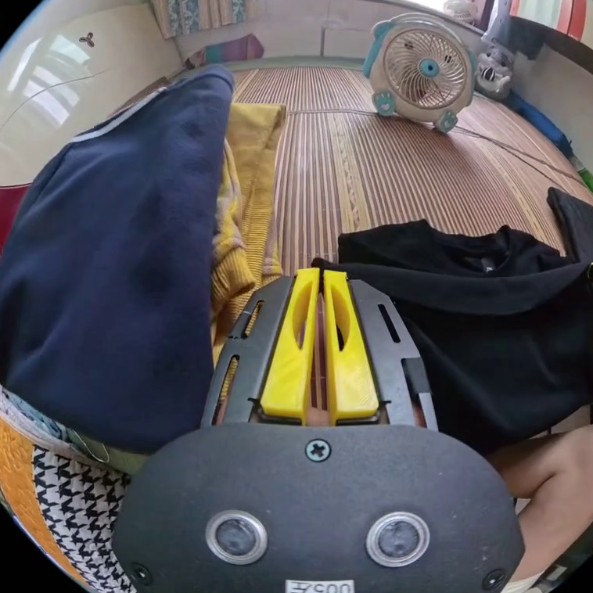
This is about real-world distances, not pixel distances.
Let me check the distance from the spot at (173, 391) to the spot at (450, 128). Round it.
83 centimeters

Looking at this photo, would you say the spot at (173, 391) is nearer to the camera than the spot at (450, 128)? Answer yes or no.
yes

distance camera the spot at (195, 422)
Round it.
10 centimeters

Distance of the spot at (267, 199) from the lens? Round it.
22 centimeters

